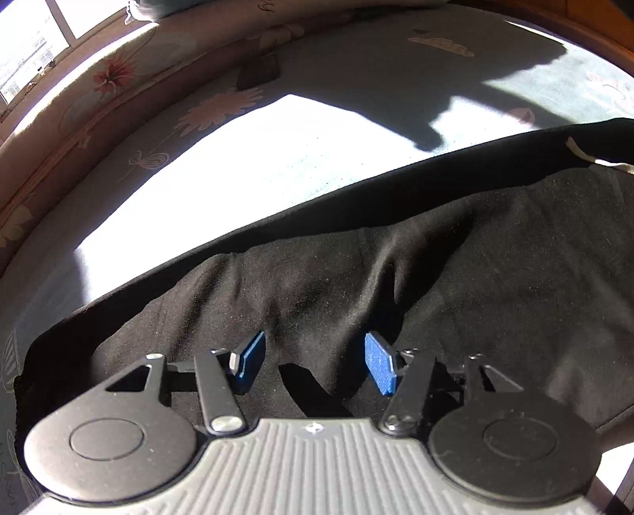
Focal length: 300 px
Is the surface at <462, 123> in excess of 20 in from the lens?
No.

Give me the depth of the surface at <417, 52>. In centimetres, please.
36.8 cm.

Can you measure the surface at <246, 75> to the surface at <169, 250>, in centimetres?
39.4 cm.

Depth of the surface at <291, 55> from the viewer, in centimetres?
46.9 cm.

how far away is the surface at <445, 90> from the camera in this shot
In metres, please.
0.289 m.

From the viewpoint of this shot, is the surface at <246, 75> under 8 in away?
No.

